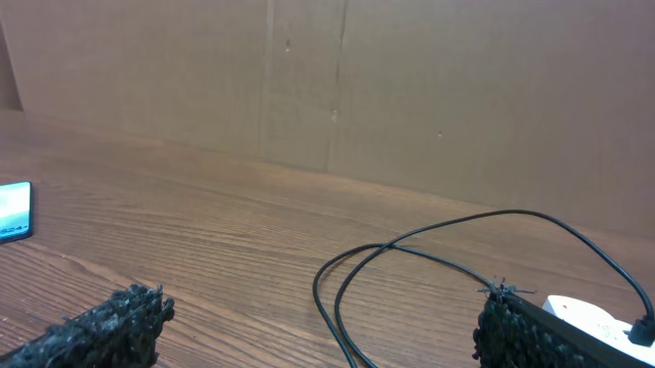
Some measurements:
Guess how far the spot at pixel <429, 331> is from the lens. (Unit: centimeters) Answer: 33.0 cm
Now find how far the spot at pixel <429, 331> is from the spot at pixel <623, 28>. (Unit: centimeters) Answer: 49.3 cm
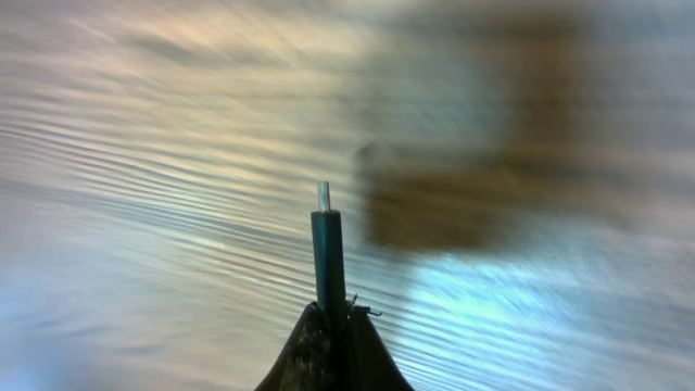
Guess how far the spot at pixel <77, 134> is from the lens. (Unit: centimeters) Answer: 13.9 cm
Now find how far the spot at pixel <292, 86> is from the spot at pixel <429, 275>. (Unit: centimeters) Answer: 6.7 cm
